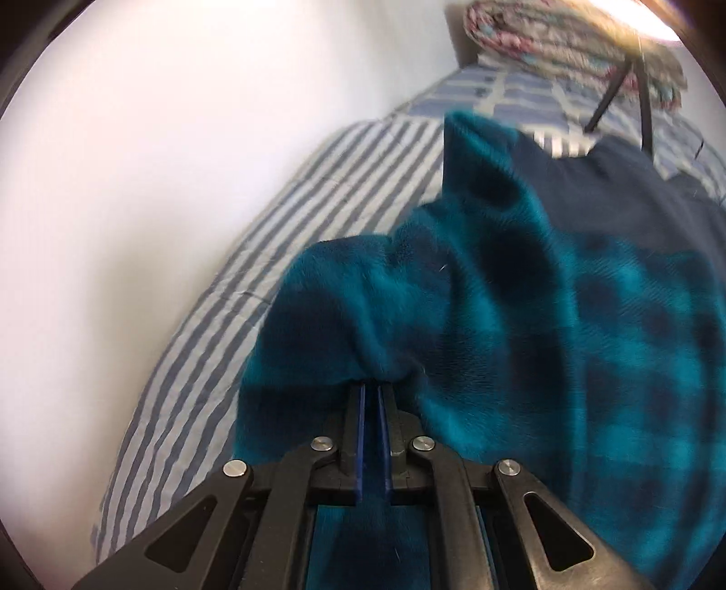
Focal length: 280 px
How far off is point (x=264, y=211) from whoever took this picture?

~26.1 cm

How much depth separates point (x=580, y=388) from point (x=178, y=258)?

~11.5 cm

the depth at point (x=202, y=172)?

~19.5 cm

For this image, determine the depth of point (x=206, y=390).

~17.7 cm

